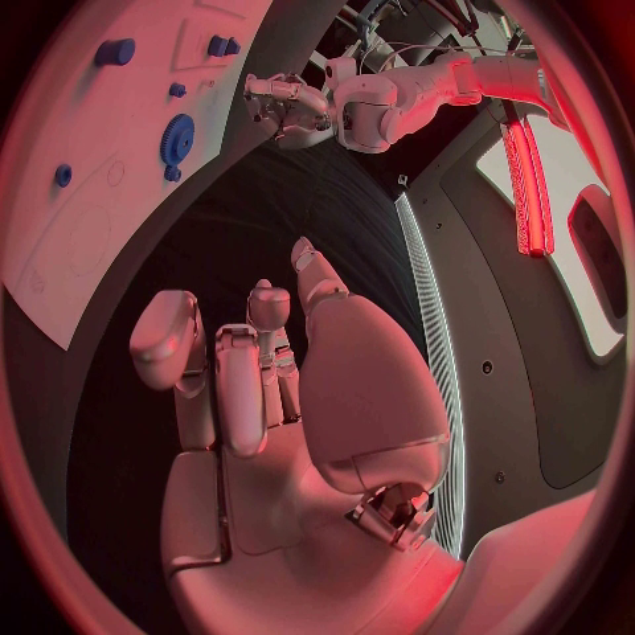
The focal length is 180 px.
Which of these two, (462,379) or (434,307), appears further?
(434,307)

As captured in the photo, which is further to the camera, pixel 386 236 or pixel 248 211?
pixel 386 236

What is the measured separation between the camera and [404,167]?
2.19 m

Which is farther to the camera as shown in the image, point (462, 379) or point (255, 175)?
point (462, 379)

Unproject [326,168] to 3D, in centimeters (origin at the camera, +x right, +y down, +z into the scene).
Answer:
(12.8, -112.1, 144.8)

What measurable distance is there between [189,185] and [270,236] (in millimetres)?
578

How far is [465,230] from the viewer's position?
55.22 inches

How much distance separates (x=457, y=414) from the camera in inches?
43.20

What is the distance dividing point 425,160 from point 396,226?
1.13 metres

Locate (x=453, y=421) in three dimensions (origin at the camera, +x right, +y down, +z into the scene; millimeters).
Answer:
(1164, 694, 1097)

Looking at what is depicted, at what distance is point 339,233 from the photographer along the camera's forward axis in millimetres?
1220

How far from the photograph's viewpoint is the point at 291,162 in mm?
1152

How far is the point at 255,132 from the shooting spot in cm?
39.7

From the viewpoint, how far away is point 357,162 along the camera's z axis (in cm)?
214.9

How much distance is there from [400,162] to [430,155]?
1.705 feet

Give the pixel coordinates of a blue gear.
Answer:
(176, 136)

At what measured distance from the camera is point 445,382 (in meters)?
1.27

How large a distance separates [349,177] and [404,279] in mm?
1089
